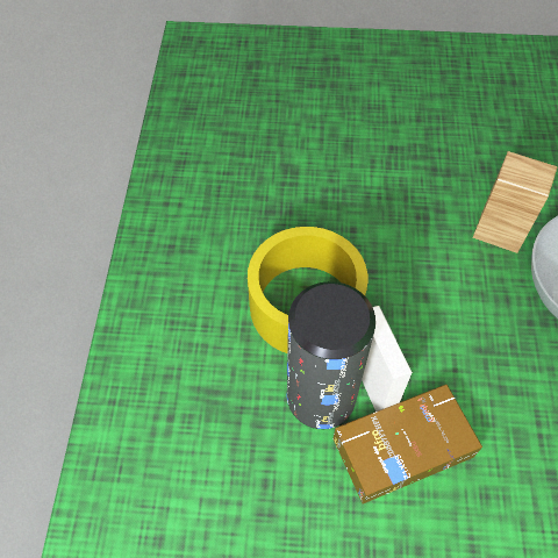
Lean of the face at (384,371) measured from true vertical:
1°
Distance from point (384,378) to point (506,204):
18.9 cm
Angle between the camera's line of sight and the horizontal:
59°
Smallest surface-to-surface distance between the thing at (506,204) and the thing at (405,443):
15.5 cm
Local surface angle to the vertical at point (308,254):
0°
